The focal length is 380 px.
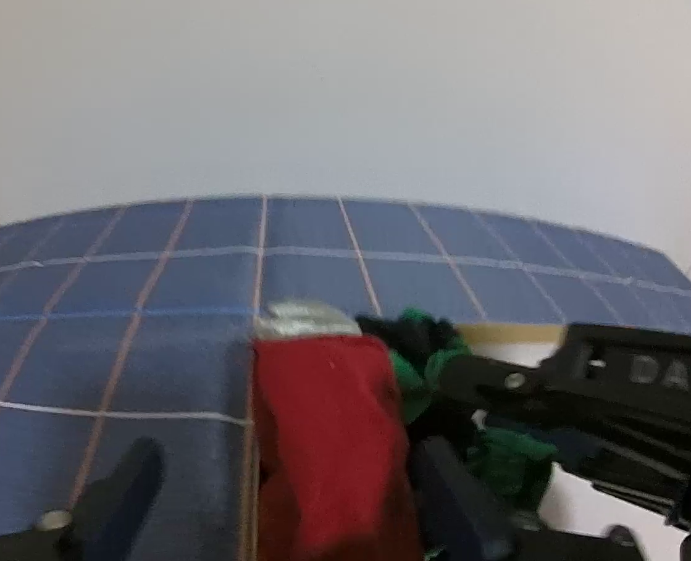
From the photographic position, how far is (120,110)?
0.39 meters

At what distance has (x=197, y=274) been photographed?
31.3 cm

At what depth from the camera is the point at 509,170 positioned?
499mm

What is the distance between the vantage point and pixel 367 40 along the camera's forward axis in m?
0.39

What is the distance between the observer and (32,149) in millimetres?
380

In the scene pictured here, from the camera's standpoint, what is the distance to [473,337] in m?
0.26

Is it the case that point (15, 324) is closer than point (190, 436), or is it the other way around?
point (190, 436)

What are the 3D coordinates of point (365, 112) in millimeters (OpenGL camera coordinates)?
(31, 209, -439)

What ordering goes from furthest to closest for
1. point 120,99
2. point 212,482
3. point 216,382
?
point 120,99 → point 216,382 → point 212,482

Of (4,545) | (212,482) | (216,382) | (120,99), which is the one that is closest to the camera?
(4,545)

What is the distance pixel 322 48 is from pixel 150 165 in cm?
26.3

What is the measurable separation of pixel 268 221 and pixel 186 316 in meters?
0.18

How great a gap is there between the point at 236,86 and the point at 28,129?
12.07 inches

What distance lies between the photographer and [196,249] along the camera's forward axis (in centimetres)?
34.8

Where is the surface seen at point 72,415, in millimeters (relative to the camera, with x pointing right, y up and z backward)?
(-168, -79, -179)

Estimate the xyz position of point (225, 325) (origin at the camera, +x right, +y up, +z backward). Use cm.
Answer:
(-8.6, -3.2, -26.2)

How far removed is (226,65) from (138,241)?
231 millimetres

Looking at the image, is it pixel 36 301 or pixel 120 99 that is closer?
pixel 36 301

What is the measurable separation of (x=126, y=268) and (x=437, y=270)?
302 millimetres

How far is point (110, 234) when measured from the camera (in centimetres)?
36.7

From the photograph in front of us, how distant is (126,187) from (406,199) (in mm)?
383

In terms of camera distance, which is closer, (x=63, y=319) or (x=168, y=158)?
(x=63, y=319)

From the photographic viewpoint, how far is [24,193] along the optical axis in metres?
0.41
